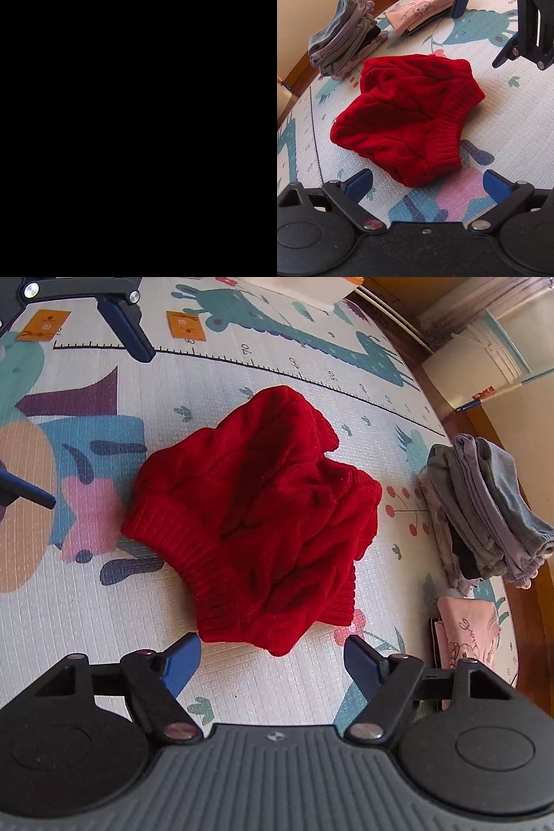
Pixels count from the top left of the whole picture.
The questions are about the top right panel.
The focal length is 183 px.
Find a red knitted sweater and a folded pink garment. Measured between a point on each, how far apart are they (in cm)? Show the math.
Red knitted sweater: at (407, 116), depth ≈ 26.9 cm
Folded pink garment: at (421, 8), depth ≈ 44.4 cm
Offset in the image plane ≈ 33.2 cm
Depth offset = 44.4 − 26.9 = 17.5 cm
Straight-line distance = √(offset in the image plane² + depth offset²) = √(33.2² + 17.5²) = 37.5 cm
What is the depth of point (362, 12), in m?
0.469
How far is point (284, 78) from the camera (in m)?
1.182
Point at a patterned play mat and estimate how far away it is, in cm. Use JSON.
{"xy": [536, 123], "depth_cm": 22.9}
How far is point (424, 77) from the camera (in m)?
0.278
